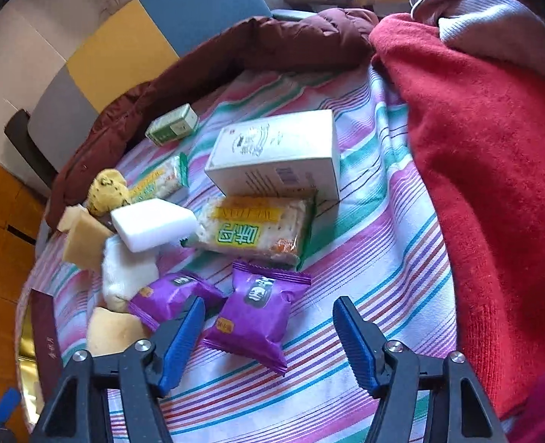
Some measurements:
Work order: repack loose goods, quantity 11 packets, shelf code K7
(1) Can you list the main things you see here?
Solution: Purple packets, white boxes, a green and white box, a shiny packet with a yellow-green label, striped cloth, red fabric, black gripper fingers
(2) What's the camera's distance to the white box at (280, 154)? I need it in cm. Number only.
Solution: 15.3
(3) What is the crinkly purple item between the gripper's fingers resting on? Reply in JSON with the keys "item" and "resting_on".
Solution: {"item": "crinkly purple item", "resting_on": "striped cloth"}
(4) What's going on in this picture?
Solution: Black gripper fingers are positioned around a purple packet on a colourful striped cloth, with assorted small boxes and packets nearby and red fabric to the right.
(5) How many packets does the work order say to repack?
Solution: The work order says to repack 11 packets.
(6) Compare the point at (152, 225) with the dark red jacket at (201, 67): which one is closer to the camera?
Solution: point at (152, 225)
